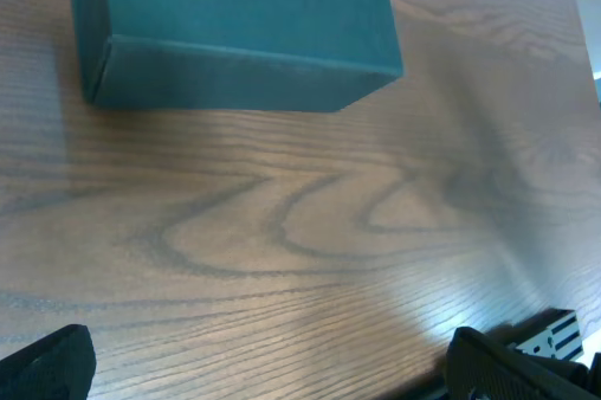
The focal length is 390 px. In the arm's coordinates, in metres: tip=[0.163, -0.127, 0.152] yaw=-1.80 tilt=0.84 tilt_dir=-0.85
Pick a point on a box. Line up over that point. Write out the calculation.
Box: at (262, 53)
Where the gripper would land: (115, 308)
Offset right in the image ≈ 0.046 m
Offset up in the image ≈ 0.139 m
Image right, in the arm's axes = (cos(yaw), sin(yaw)) = (cos(-1.80), sin(-1.80)) = (-0.227, -0.974)
Image up, in the arm's axes = (-sin(yaw), cos(yaw)) = (0.974, -0.227)
Move = offset right × image right + offset up × image up = 0.046 × (-0.227, -0.974) + 0.139 × (0.974, -0.227) = (0.125, -0.076) m
Goal = tip + move = (0.163, -0.127) + (0.125, -0.076) = (0.288, -0.203) m
Length of the move = √(0.125² + (-0.076)²) = 0.146 m
Lined up to begin with (within 0.02 m)? 0.146 ≥ 0.02, so no
